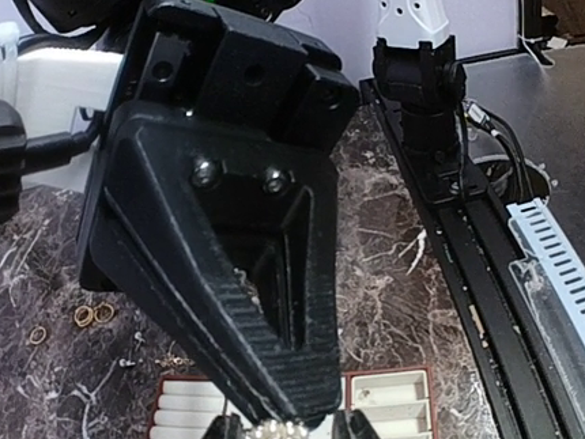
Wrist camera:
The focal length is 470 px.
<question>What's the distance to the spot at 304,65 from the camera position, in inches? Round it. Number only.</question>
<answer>5</answer>
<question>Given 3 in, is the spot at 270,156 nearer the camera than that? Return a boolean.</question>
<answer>False</answer>
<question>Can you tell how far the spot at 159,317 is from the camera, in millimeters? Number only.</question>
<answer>109</answer>
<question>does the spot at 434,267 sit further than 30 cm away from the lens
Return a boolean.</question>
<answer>True</answer>
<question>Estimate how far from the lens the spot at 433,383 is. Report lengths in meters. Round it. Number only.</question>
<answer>0.33</answer>
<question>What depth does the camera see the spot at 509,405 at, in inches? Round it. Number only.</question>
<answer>12</answer>
